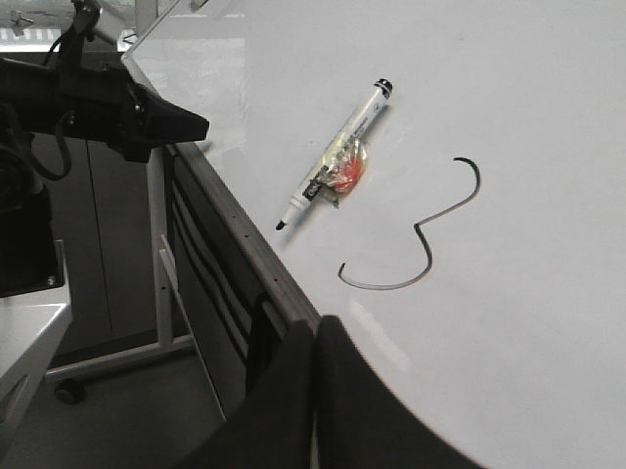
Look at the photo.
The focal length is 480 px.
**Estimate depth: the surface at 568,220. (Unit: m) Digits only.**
0.248

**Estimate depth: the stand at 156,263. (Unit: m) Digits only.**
1.119

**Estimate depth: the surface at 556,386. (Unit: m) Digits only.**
0.214

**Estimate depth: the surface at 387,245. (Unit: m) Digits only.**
0.309

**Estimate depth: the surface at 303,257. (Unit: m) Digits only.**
0.348

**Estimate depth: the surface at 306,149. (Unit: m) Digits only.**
0.412

